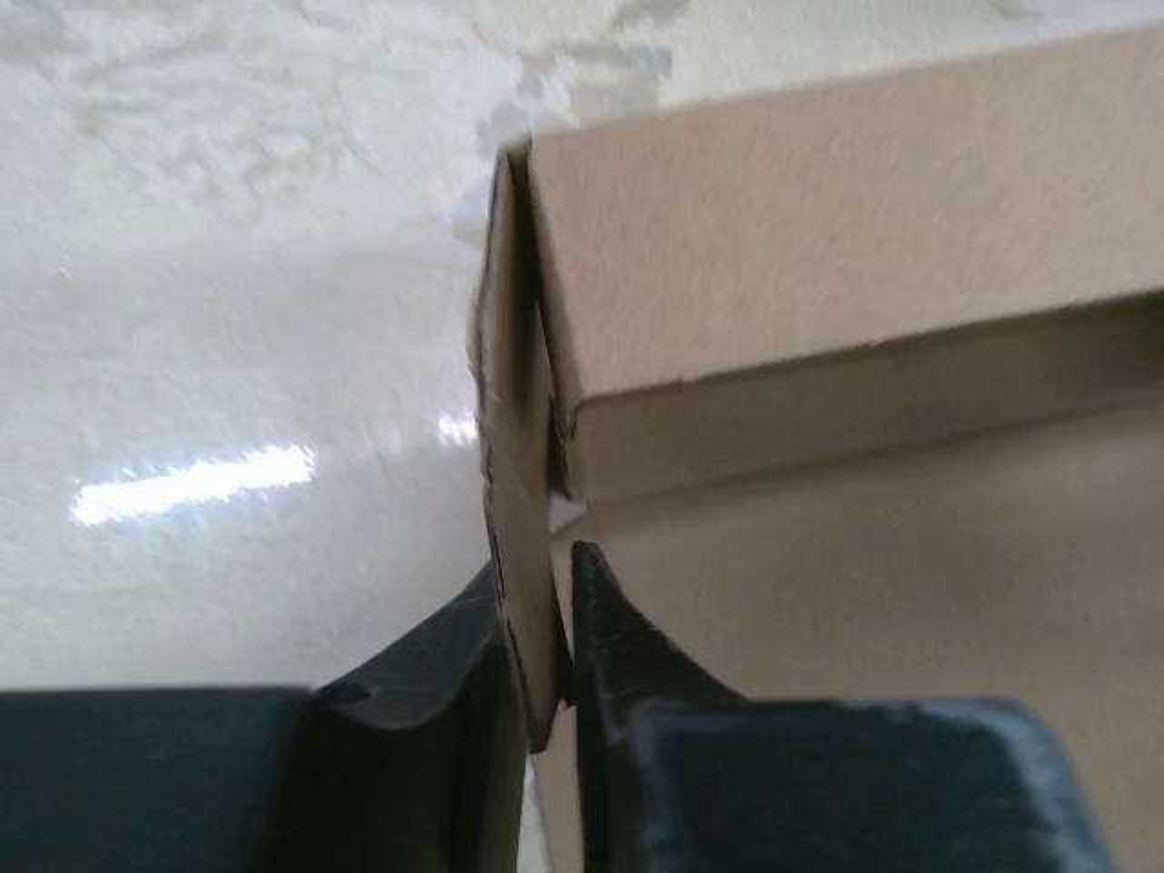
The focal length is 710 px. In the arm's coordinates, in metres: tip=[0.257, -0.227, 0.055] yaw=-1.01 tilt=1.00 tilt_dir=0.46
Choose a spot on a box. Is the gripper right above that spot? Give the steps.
Box: pixel (932, 453)
Going straight down, the gripper lands at: (535, 557)
Offset right in the picture ~ 0.119 m
Offset up in the picture ~ 0.030 m
Picture right, in the arm's axes = (cos(yaw), sin(yaw)) = (cos(-1.01), sin(-1.01)) = (0.532, -0.847)
Picture up, in the arm's axes = (-sin(yaw), cos(yaw)) = (0.847, 0.532)
Move = offset right * picture right + offset up * picture up = 0.119 * (0.532, -0.847) + 0.030 * (0.847, 0.532) = (0.089, -0.085) m
Target = tip + move = (0.257, -0.227) + (0.089, -0.085) = (0.346, -0.312) m
Distance to move = sqrt(0.089**2 + (-0.085)**2) = 0.123 m
Lined up (within 0.02 m)? 0.123 >= 0.02, so no
